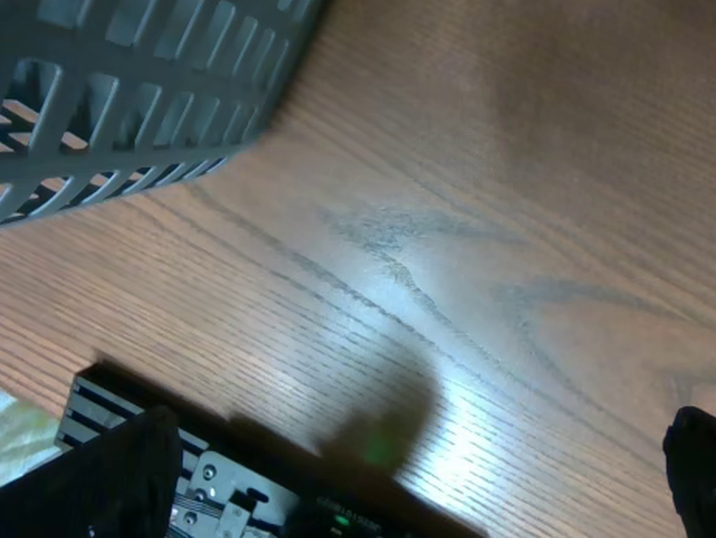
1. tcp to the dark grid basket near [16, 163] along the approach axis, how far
Close to 2.7 inches.
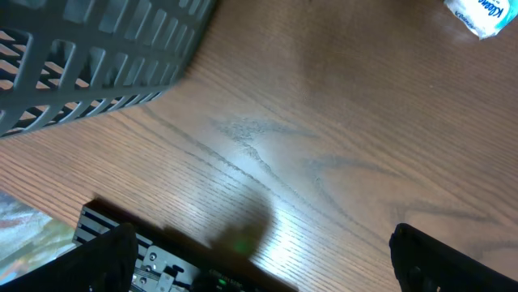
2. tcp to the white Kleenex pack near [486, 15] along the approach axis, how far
Close to 7.5 inches.
